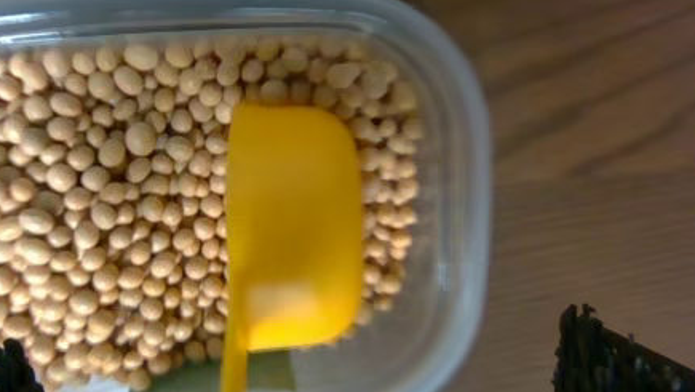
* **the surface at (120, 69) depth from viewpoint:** 12.5 centimetres
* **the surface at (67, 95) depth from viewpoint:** 12.2 centimetres
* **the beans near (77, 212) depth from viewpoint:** 12.6 centimetres
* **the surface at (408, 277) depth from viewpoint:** 15.6 centimetres
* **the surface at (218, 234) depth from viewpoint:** 14.4 centimetres
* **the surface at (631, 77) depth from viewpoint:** 21.8 centimetres
